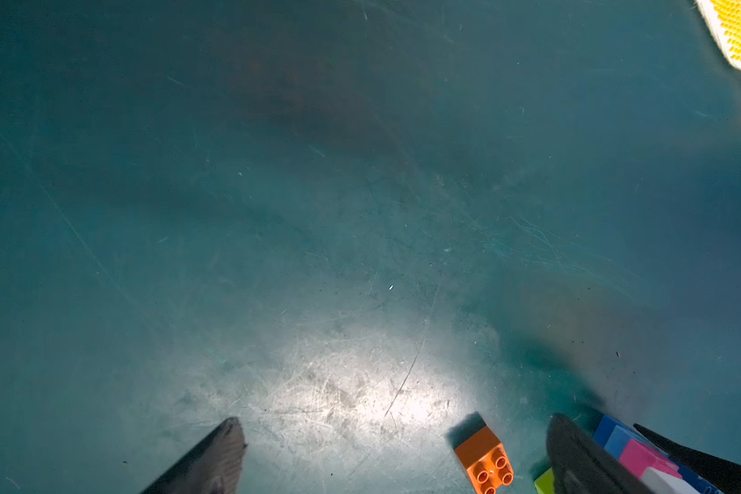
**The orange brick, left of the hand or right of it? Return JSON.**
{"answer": "right"}

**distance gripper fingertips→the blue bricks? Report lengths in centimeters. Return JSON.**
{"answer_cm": 27.1}

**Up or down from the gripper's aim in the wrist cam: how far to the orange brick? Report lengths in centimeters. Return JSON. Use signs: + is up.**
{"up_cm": -14.1}

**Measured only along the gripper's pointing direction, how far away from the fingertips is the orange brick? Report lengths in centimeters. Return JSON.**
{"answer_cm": 6.6}

